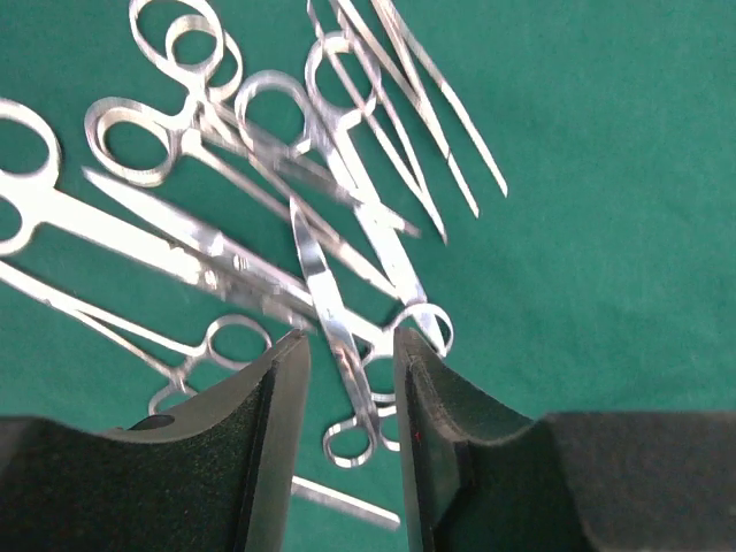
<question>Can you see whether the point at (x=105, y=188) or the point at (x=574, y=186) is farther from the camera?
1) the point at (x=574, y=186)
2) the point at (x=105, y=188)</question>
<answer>1</answer>
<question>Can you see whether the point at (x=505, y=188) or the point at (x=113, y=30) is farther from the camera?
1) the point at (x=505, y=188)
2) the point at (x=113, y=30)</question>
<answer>1</answer>
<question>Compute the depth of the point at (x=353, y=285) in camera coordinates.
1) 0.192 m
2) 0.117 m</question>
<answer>1</answer>
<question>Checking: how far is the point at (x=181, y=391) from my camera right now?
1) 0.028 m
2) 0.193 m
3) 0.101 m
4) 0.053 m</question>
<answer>2</answer>
